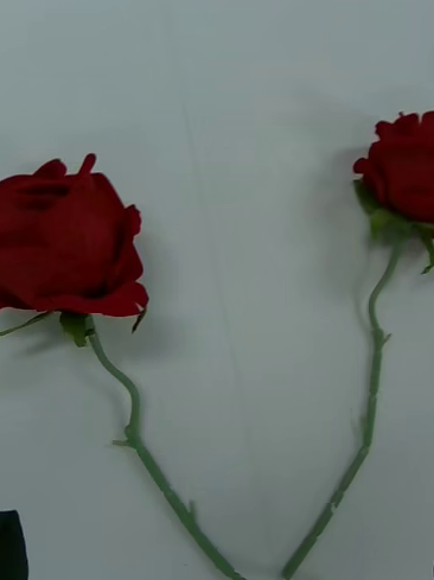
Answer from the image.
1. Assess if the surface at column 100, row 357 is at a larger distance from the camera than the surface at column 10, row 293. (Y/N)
Y
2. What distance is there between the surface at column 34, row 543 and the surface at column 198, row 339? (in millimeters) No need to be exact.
139
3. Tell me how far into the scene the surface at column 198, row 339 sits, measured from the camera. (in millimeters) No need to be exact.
278
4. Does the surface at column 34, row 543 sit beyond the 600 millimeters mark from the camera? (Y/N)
N
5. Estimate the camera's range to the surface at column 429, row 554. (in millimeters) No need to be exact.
314
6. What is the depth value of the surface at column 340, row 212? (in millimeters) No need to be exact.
309
